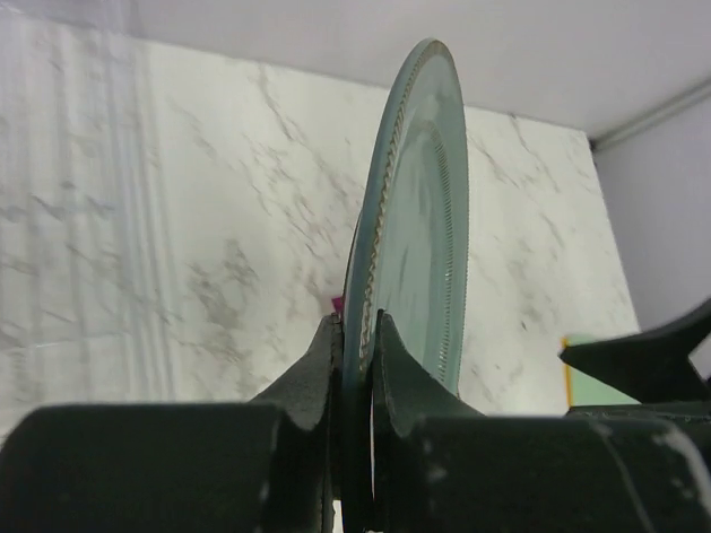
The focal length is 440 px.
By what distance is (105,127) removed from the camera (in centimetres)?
42.6

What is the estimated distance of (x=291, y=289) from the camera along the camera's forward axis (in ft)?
1.544

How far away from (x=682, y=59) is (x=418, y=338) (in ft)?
2.270

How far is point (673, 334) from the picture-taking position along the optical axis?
12.95 inches

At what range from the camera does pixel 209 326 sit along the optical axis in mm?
423

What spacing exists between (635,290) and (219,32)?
80.4 cm

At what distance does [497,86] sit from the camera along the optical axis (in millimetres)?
642

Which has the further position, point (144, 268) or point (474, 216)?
point (474, 216)

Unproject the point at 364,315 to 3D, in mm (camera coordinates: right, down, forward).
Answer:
(2, 12, 104)

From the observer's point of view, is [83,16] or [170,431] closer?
[170,431]

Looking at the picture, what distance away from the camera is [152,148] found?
0.441 m

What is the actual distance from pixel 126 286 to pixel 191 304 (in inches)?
2.29

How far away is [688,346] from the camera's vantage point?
32.7cm

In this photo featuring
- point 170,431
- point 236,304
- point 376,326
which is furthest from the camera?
point 236,304

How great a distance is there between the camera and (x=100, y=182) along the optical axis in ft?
1.349

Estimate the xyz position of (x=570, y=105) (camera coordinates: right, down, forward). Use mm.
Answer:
(356, -267, 721)

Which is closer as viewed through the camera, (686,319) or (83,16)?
(686,319)

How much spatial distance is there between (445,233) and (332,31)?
1.205 feet

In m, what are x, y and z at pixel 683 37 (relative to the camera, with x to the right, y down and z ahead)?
(0.443, -0.310, 0.584)

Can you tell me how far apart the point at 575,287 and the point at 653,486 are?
0.737 m

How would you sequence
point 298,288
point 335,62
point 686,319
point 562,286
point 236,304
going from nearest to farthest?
point 686,319, point 236,304, point 298,288, point 335,62, point 562,286

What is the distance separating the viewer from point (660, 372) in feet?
1.111

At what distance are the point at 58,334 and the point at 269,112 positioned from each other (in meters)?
0.313
